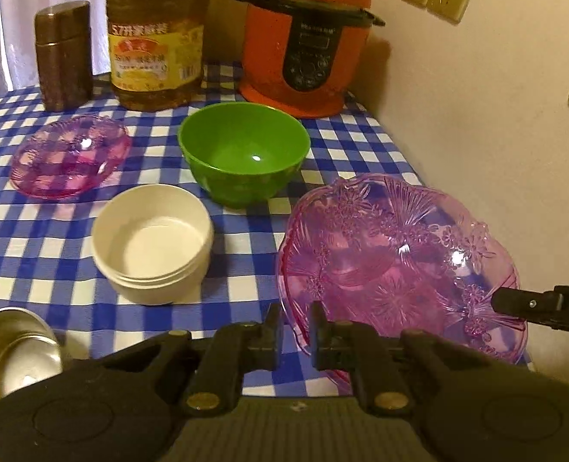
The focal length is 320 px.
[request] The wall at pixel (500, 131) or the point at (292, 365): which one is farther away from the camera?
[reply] Farther: the wall at pixel (500, 131)
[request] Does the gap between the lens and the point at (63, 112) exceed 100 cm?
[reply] no
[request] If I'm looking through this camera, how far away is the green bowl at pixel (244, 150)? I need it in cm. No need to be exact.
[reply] Its depth is about 42 cm.
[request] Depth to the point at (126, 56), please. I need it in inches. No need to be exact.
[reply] Somewhere near 16 in.
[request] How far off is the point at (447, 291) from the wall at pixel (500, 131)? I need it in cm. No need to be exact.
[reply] Just about 26 cm.
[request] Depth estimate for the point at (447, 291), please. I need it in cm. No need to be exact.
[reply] About 22 cm.
